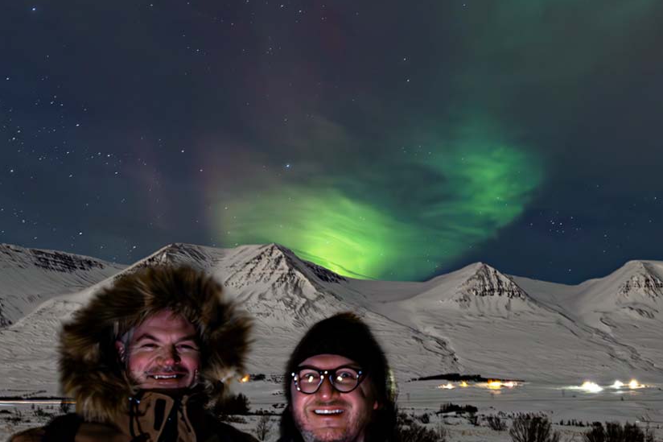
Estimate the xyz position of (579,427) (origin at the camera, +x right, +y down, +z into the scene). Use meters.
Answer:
(8.73, 7.63, 25.47)

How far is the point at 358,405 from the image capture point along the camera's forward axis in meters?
2.03

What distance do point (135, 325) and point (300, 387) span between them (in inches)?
23.7

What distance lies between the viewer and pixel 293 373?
2110mm

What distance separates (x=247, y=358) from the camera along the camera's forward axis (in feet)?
8.08

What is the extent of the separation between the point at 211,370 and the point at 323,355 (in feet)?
1.47

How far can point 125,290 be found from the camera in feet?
7.37

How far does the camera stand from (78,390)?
78.1 inches

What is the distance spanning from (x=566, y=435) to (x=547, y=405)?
695 inches

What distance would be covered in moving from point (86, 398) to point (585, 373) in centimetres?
8501

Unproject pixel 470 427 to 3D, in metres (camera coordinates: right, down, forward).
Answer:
(4.71, 7.41, 24.19)

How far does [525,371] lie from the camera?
80.3 m

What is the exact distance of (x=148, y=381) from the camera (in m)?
2.06

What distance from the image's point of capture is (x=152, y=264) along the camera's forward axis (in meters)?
2.06

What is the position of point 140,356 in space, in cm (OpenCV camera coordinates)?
(-62, 44, 211)

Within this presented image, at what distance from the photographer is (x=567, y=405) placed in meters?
38.9

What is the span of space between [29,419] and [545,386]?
49.0 metres
